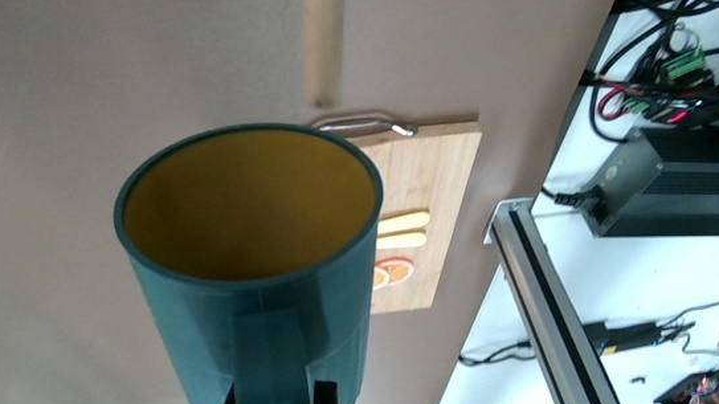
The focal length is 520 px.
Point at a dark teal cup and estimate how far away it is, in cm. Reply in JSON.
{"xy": [245, 224], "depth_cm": 19.8}
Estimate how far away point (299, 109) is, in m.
0.44
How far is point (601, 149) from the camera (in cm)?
54.0
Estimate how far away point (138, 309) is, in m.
0.67
